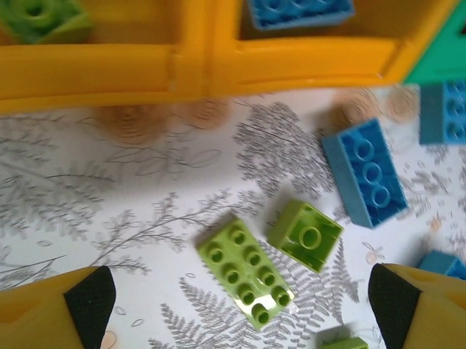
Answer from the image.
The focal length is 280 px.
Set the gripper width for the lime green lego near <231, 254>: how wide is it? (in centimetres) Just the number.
3.0
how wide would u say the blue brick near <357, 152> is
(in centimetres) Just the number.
3.6
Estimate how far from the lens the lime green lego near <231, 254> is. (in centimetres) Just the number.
16.5
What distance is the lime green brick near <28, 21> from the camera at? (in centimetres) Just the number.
12.4
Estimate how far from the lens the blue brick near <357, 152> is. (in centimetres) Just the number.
17.3
